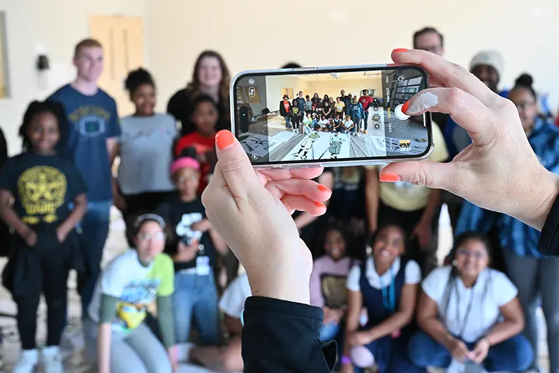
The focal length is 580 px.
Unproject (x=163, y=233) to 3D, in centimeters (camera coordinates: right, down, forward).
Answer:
(-46, 18, 229)

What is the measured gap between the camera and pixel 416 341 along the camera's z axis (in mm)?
2188

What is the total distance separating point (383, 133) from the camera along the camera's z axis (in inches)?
35.8

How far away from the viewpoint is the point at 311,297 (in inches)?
93.2

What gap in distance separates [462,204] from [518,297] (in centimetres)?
43

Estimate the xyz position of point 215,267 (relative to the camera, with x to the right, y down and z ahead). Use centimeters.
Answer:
(-29, 36, 261)

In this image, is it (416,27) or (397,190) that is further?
(416,27)

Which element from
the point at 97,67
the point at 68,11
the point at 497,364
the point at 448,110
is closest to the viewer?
the point at 448,110

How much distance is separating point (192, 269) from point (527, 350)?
52.3 inches

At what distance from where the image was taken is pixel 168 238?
7.91ft

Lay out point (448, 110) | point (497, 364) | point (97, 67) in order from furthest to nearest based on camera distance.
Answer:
point (97, 67)
point (497, 364)
point (448, 110)

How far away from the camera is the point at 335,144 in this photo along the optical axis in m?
0.90

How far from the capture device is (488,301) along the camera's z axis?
7.04ft

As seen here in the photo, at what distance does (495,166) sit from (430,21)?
509 cm

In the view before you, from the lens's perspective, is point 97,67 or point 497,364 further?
point 97,67

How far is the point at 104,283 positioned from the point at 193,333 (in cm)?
54

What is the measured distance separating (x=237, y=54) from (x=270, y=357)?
556 centimetres

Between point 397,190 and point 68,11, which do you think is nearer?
point 397,190

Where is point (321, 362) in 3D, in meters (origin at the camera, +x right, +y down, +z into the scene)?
(0.04, 0.18, 0.61)

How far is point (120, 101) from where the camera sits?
5969 millimetres

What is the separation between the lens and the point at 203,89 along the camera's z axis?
9.32ft

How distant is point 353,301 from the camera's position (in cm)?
228

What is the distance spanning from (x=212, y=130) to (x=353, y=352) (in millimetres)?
1162
